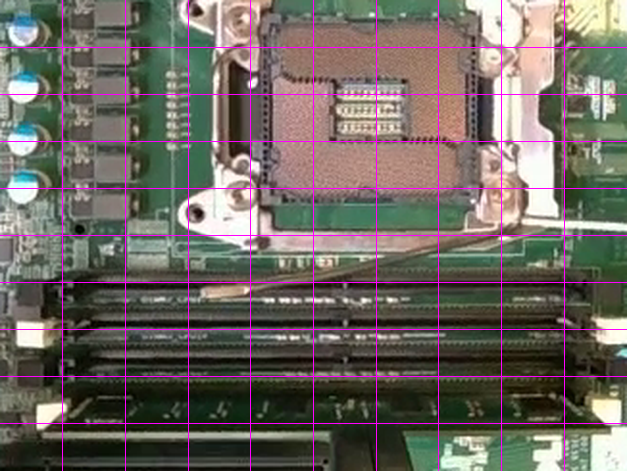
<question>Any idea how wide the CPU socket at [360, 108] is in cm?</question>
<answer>About 5.8 cm</answer>
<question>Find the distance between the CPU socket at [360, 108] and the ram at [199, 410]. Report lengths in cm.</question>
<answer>About 9.0 cm</answer>
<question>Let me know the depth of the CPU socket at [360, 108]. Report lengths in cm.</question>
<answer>About 20.7 cm</answer>
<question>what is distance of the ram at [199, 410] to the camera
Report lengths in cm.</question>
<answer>About 19.2 cm</answer>
